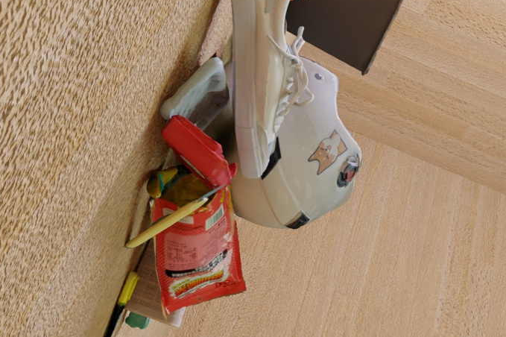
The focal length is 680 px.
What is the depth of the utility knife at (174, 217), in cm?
76.4
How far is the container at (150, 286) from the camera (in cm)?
101.8
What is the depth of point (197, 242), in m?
0.879
